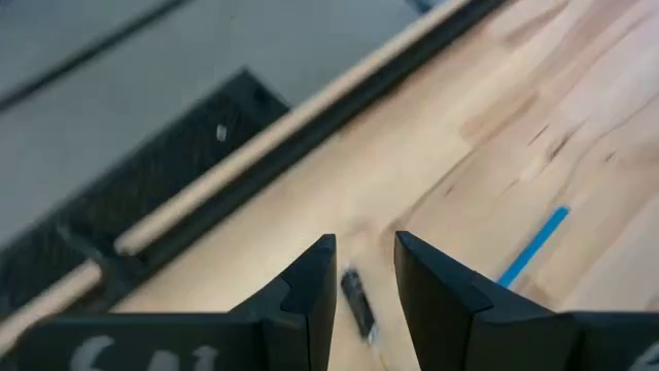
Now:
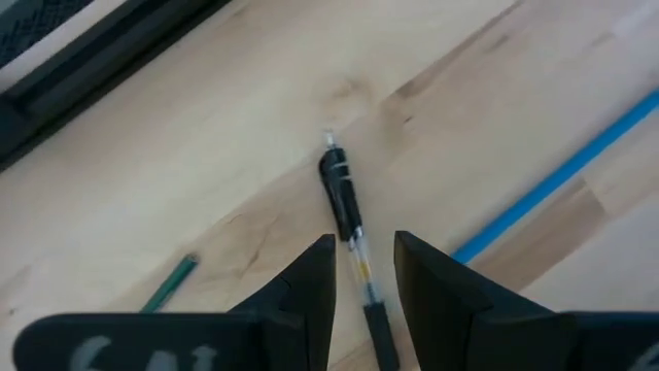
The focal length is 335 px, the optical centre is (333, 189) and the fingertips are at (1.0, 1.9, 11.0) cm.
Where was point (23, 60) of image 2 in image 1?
[146, 228]
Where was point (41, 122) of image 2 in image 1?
[155, 265]
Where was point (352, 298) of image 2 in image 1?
out of view
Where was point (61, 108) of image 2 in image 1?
[167, 256]
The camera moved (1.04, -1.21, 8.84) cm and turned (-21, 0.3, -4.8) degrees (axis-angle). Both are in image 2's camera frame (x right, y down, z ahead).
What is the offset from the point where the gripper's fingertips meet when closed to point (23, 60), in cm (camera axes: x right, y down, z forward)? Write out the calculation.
Match in image 1: (146, 228)
Lens distortion: small
With the camera's turn undone = (146, 228) rotated by (21, -0.3, 4.8) degrees = (140, 86)
Disparity in x = 140 - 23 = 117 px
Pixels from centre = 140 - 333 = -193 px
Depth = (focal length * move right - pixels from centre * move ahead) / disparity = (335 * 1.04 - (-193) * 8.84) / 117 = (348.4 - (-1706.12)) / 117 = 2054.52 / 117 = 17.6 cm
Right of the camera: about -16.5 cm
Down from the camera: about -6.9 cm
From the fingertips = (right, down, depth) - fingertips = (-16.5, -6.9, 17.6) - (1.0, 1.9, 11.0) = (-17.5, -8.8, 6.6) cm
If I closed now, would that point be between the fingertips? no
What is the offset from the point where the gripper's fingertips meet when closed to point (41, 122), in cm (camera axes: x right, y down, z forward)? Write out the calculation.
Match in image 1: (155, 265)
Lens distortion: small
With the camera's turn undone = (155, 265) rotated by (21, -0.3, 4.8) degrees = (153, 126)
Disparity in x = 153 - 41 = 112 px
Pixels from centre = 153 - 333 = -180 px
Depth = (focal length * move right - pixels from centre * move ahead) / disparity = (335 * 1.04 - (-180) * 8.84) / 112 = (348.4 - (-1591.2)) / 112 = 1939.6 / 112 = 17.3 cm
Right of the camera: about -15.3 cm
Down from the camera: about -3.5 cm
From the fingertips = (right, down, depth) - fingertips = (-15.3, -3.5, 17.3) - (1.0, 1.9, 11.0) = (-16.3, -5.4, 6.3) cm
If I closed now, would that point be between the fingertips? no
